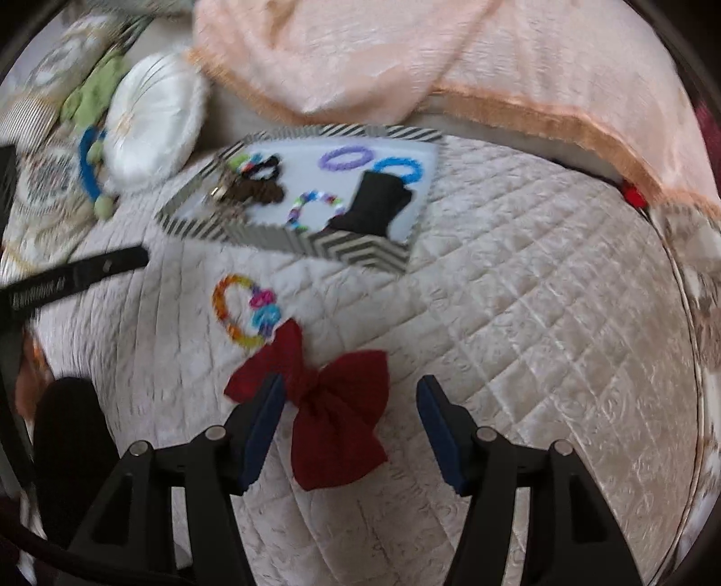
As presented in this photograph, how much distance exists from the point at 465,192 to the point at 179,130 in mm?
530

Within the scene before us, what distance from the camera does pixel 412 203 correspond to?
256mm

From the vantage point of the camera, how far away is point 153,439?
0.518 ft

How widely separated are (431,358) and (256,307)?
0.453 feet

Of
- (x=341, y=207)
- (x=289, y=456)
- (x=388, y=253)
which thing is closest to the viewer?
(x=289, y=456)

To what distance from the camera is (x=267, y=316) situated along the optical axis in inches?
7.97

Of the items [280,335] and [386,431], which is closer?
[386,431]

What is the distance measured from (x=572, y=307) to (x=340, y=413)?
0.641 ft

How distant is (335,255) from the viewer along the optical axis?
21.9 cm

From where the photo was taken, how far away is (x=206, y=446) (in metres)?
0.066

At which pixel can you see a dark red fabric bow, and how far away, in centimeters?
[334, 406], 13.7 centimeters

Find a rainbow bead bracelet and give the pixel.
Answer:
(235, 311)

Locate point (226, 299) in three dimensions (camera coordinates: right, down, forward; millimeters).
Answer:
(-106, -7, 225)

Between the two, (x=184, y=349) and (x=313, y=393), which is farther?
(x=184, y=349)

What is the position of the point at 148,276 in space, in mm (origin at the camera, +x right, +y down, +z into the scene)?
(-244, -39, 272)

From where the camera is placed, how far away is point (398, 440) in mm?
143

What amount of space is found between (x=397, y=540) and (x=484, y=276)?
0.637 ft

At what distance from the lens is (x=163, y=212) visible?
0.295 metres

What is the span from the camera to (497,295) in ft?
0.617
